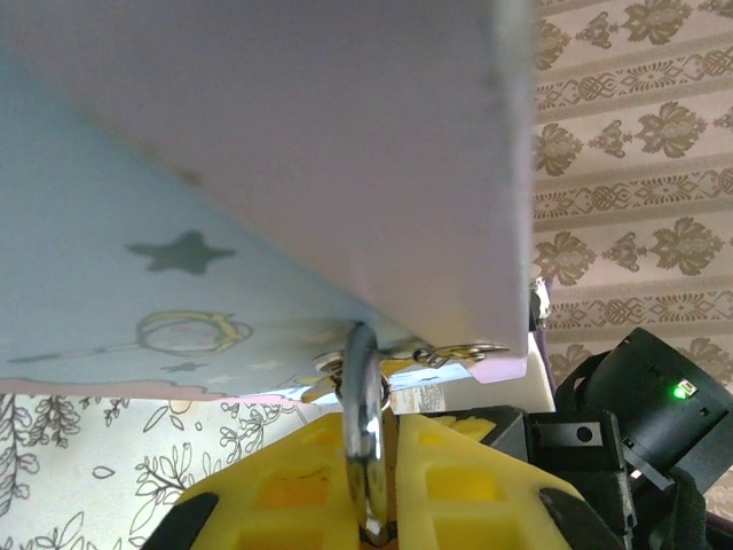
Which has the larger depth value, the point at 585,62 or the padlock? the point at 585,62
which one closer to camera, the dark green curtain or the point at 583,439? This photo doesn't show any dark green curtain.
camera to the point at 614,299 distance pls approx. 0.539 m
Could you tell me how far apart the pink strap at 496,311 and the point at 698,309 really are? There isn't a pink strap in this view.
